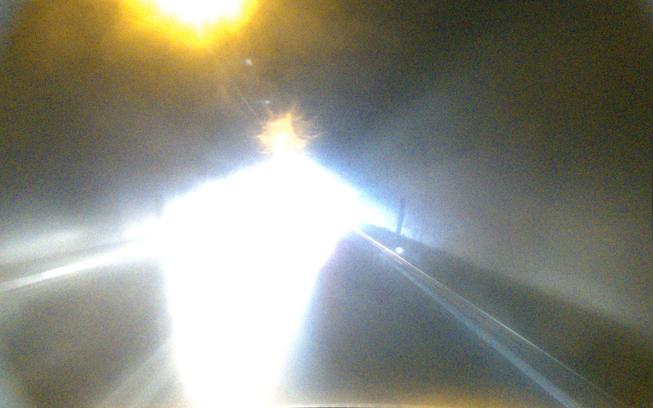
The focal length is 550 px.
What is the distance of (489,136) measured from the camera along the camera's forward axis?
11.7 meters

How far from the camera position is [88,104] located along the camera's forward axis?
15.2 m

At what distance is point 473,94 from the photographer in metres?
12.3

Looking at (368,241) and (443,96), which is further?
(368,241)

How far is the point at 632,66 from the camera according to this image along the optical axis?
6378mm

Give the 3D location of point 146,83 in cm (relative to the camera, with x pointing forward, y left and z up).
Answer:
(1596, 537, 325)

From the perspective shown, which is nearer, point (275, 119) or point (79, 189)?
point (79, 189)

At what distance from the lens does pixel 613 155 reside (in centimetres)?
693

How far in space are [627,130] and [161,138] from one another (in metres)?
19.4

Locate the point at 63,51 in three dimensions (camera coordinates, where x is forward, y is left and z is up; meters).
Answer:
(12.76, 6.24, 3.31)

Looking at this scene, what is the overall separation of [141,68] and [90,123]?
7.93 feet

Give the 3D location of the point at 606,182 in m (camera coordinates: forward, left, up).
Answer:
(7.05, -3.52, 0.22)

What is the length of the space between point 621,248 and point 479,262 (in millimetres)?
5453

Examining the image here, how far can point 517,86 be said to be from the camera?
996 cm

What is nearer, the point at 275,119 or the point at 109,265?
the point at 109,265

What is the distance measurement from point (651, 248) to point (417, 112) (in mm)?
12540

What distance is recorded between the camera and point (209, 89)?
18054 millimetres

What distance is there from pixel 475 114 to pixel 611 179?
17.8 feet

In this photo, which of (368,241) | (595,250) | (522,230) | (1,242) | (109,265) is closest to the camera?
(1,242)

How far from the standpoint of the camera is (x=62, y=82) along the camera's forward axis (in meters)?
13.5

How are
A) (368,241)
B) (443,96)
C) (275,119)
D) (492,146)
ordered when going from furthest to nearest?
1. (275,119)
2. (368,241)
3. (443,96)
4. (492,146)

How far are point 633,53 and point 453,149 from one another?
8909 mm

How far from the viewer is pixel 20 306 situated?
14.4ft
